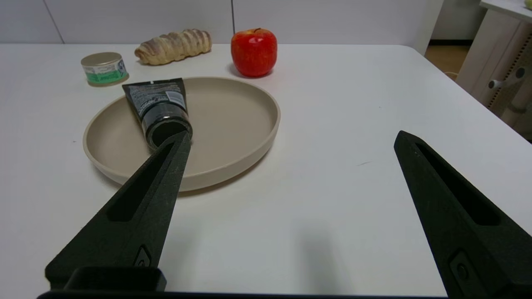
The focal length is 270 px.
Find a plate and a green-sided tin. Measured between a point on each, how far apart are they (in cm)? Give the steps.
Plate: at (233, 109), depth ≈ 37.6 cm
Green-sided tin: at (104, 67), depth ≈ 44.1 cm
Difference in the image plane ≈ 23.5 cm
Depth difference = 44.1 − 37.6 = 6.5 cm
Distance = √(difference in the image plane² + depth difference²) = √(23.5² + 6.5²) = 24.4 cm
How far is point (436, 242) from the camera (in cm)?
9.2
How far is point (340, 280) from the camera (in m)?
0.194
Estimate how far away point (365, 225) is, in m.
0.232
